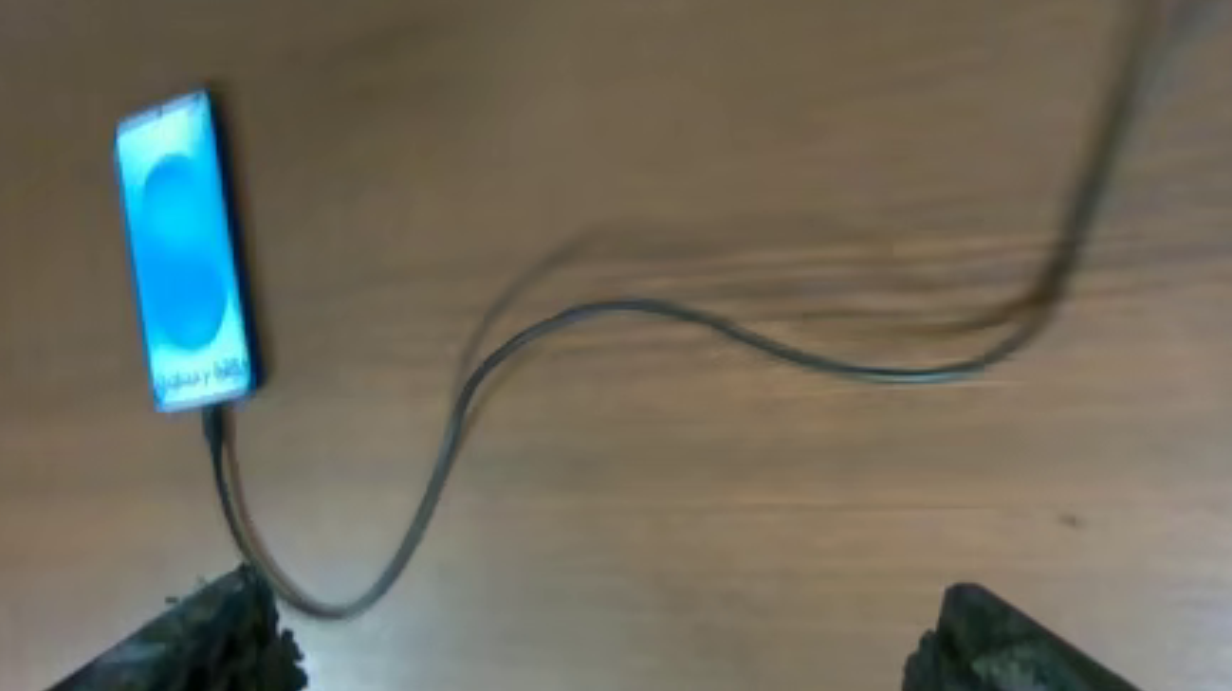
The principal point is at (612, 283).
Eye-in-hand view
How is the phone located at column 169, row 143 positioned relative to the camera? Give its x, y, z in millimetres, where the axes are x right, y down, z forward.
[-236, -75, 491]
